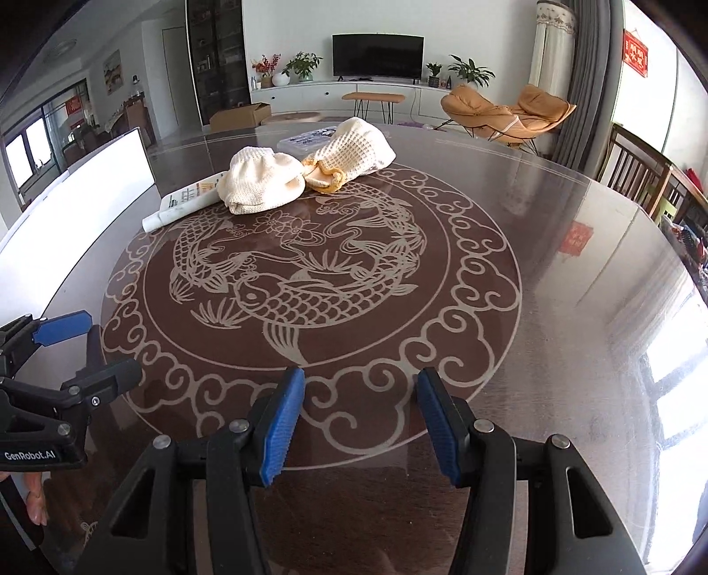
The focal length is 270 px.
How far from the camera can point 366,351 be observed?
0.14m

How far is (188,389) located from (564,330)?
0.23m

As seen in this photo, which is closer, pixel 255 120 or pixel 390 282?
pixel 390 282

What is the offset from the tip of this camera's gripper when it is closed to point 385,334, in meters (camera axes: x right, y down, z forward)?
(0.013, -0.020, 0.016)

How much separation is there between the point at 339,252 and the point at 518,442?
15.7cm

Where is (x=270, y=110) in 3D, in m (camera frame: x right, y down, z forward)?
(-0.946, -2.062, 2.259)

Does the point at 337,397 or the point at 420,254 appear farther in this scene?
the point at 420,254

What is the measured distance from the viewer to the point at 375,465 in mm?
103

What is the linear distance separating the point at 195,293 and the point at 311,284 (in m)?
0.08

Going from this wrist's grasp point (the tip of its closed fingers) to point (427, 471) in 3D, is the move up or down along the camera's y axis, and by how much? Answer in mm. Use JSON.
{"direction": "down", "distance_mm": 37}

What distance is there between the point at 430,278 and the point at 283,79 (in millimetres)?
3131

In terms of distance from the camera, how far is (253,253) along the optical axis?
0.19 m

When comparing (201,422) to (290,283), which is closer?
(201,422)

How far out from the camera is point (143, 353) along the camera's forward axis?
0.436ft

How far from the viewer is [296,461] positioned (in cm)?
10.3

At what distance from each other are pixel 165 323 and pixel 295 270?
0.10 metres

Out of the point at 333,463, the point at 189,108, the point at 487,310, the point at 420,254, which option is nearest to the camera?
the point at 333,463

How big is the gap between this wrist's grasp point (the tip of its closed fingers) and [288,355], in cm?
3.9

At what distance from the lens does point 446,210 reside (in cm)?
22.4

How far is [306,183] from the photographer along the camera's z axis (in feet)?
0.77

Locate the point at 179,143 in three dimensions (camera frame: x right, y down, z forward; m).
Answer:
(-0.428, -0.384, 0.462)

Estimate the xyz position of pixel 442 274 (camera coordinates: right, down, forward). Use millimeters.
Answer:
(56, -19, 174)

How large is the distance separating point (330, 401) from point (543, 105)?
225.0 cm

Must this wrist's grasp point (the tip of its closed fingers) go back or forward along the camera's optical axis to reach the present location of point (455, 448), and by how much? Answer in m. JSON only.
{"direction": "back", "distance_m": 0.061}

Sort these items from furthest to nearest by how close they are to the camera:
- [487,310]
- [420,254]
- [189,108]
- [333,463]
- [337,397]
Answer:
1. [189,108]
2. [420,254]
3. [487,310]
4. [337,397]
5. [333,463]

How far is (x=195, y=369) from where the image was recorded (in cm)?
12.9

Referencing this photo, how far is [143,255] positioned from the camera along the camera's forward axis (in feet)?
0.64
